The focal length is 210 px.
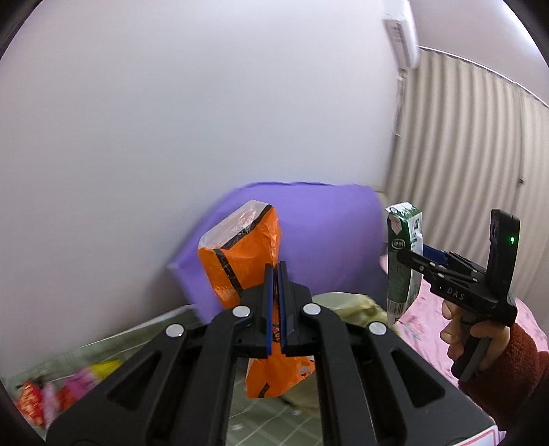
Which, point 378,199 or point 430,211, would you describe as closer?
point 378,199

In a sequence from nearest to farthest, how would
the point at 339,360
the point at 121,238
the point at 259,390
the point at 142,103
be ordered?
1. the point at 339,360
2. the point at 259,390
3. the point at 142,103
4. the point at 121,238

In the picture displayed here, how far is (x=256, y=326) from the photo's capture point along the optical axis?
0.242 feet

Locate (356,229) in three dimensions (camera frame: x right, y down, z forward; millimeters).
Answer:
(268, 28, 645)

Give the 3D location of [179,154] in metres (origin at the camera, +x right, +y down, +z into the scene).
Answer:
(-0.132, -0.092, 0.264)

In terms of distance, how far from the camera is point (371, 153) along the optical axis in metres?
1.081

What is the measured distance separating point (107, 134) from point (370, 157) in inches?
47.75

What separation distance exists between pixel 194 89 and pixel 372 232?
0.846m

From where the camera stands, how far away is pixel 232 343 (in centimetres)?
6.1

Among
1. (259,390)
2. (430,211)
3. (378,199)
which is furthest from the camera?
(430,211)

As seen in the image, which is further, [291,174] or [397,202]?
[397,202]

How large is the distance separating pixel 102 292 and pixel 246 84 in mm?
403

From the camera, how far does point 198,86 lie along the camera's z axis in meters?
0.242

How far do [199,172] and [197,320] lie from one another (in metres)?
0.253

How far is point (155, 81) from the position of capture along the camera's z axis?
0.191 meters

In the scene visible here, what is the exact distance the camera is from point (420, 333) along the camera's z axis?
0.724 meters

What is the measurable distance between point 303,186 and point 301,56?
319 mm

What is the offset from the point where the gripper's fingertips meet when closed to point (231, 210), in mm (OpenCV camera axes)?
(-65, -50, 195)

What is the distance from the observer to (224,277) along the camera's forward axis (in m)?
0.122

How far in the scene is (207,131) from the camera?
0.286 metres

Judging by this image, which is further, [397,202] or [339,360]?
[397,202]

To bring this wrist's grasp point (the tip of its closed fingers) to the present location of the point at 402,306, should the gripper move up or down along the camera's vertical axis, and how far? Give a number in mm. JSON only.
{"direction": "down", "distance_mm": 99}

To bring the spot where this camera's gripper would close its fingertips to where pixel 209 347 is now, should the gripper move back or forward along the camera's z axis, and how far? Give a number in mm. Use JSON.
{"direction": "back", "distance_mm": 73}

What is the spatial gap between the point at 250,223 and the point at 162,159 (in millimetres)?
195

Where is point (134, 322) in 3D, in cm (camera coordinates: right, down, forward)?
(-24.1, 17.8, 27.6)

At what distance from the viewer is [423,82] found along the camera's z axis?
1.275 m

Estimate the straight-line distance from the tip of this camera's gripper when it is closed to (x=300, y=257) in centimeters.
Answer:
26.1
